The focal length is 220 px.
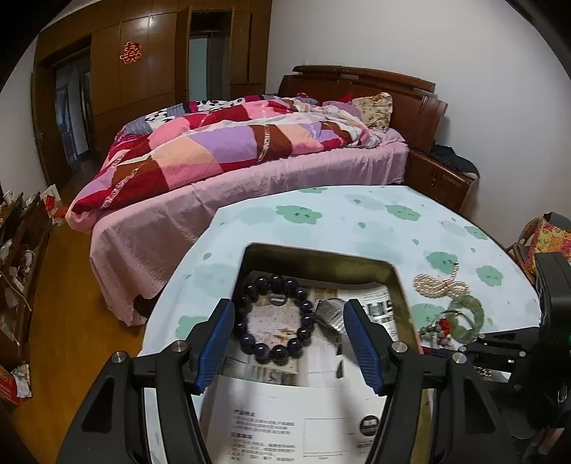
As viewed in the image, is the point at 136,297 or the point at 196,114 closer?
the point at 136,297

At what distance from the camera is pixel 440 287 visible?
0.738 feet

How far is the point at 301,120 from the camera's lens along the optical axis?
3.529 feet

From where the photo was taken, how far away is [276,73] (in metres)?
2.514

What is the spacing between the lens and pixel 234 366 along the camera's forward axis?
150 millimetres

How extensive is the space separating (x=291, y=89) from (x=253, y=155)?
2056mm

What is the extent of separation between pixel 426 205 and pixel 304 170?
615mm

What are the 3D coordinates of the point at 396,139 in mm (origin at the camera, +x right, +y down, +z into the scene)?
(818, -804, 1373)

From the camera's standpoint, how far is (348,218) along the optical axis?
12.59 inches

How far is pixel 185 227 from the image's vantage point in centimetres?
68.3

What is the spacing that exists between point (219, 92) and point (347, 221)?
132.97 inches

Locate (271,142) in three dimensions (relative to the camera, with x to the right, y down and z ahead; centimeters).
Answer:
(-6.9, -43.1, 84.0)

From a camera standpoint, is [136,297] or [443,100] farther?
[443,100]

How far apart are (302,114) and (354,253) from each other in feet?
3.964

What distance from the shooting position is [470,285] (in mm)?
234

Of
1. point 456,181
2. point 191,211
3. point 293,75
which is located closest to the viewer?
point 191,211

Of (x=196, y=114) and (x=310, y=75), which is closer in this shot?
(x=196, y=114)

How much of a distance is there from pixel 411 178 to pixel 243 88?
8.905 feet

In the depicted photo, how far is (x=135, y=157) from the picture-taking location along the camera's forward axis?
674 millimetres

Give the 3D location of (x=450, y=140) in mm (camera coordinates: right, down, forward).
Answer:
(1334, -870, 1270)

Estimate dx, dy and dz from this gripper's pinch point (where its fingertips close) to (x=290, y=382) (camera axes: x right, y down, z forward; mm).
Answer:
(2, 71, 16)

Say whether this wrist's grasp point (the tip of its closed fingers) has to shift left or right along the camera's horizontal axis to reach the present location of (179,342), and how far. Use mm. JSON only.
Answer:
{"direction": "left", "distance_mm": 43}

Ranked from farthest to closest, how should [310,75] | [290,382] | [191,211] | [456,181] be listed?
[310,75]
[456,181]
[191,211]
[290,382]

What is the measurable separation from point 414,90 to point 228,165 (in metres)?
1.671

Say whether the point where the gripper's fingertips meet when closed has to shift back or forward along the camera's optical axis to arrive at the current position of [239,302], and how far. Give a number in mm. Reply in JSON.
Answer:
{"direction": "forward", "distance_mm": 53}

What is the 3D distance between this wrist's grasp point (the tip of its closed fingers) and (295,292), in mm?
73

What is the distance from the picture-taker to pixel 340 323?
16.8 centimetres
